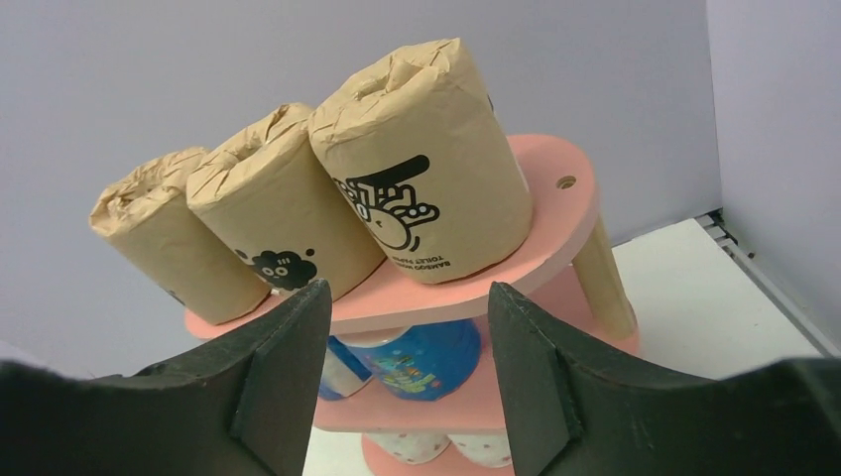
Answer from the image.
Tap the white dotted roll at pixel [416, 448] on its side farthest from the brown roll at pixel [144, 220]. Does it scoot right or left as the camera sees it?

Left.

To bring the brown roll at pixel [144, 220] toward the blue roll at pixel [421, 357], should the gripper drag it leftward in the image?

No.

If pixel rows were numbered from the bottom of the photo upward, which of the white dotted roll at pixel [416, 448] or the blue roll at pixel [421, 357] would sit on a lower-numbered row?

The white dotted roll.

